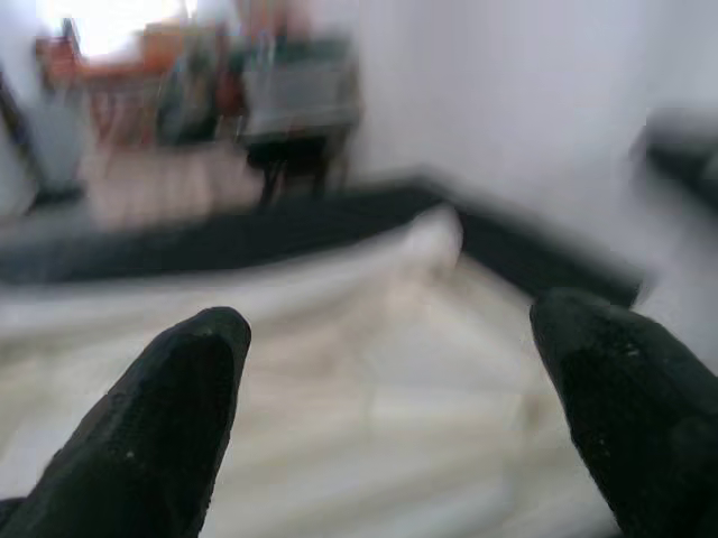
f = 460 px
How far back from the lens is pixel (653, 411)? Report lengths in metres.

0.065 m

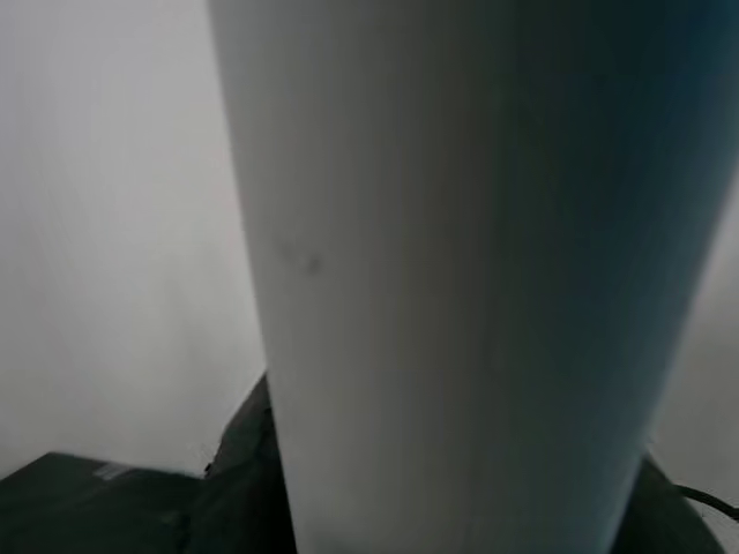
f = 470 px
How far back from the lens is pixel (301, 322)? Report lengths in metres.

0.062 m

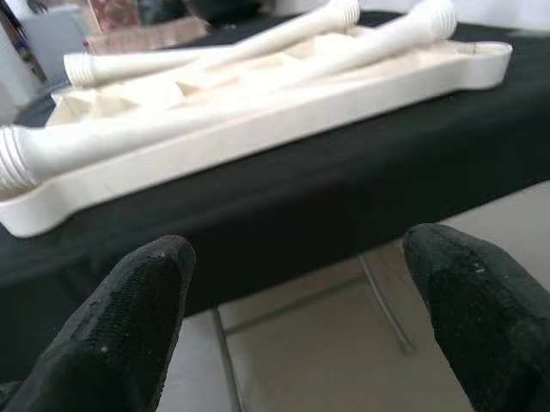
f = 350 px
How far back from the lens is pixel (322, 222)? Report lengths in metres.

0.279 m

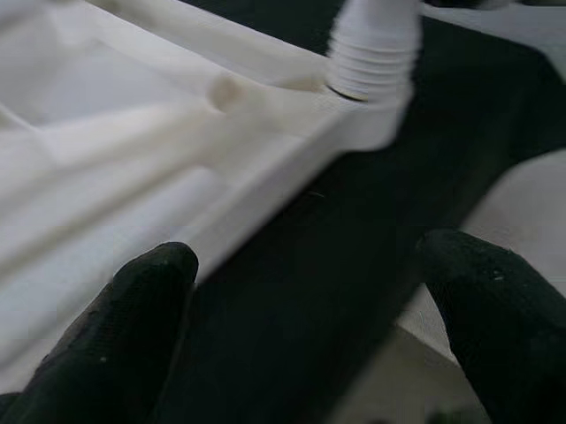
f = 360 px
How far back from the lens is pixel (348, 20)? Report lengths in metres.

0.207 m

